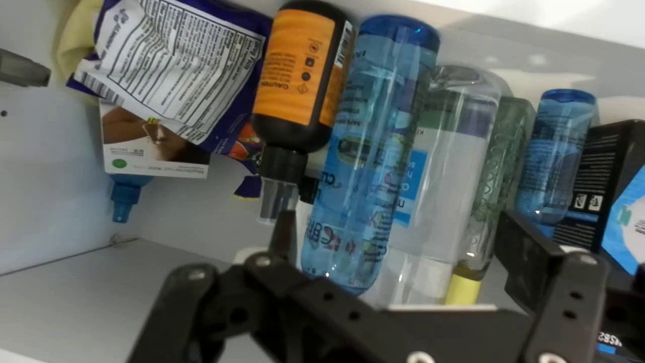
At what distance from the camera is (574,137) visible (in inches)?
9.36

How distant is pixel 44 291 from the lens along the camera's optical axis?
0.293m

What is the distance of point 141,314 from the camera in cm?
30.2

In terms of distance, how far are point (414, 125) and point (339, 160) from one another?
1.85 inches

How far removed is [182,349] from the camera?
8.0cm

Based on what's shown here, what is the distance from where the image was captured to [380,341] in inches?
2.93

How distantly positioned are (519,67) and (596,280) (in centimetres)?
15.9

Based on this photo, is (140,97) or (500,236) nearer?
(500,236)

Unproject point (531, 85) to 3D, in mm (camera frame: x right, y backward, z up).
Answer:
(136, -244, 64)

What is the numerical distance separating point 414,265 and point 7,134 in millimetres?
308

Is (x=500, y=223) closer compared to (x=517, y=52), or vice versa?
(x=500, y=223)

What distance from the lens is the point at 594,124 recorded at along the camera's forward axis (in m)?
0.284

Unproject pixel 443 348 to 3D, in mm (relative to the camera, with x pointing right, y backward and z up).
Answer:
(26, -81, -36)

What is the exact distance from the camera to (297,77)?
194 millimetres

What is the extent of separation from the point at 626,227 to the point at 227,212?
408 mm

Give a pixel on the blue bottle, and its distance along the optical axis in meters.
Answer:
(370, 152), 0.196 meters

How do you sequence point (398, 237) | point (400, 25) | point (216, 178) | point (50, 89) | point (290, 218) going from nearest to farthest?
point (290, 218), point (400, 25), point (398, 237), point (50, 89), point (216, 178)

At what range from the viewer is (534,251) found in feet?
0.428
